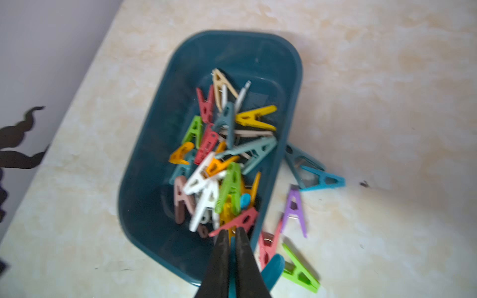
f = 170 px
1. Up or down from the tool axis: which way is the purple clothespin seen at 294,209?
down
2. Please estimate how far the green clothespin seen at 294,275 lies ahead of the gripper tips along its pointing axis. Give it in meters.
around 0.040m
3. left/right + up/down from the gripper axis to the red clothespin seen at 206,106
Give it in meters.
left: 0.043m; up: 0.027m
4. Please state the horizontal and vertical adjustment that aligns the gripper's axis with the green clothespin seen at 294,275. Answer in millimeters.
right: 63mm; down: 108mm
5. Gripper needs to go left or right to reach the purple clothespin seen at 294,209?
right
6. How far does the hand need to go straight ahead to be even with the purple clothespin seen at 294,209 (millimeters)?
around 81mm
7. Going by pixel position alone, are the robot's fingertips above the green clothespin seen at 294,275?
yes
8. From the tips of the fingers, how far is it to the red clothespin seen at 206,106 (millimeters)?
around 188mm
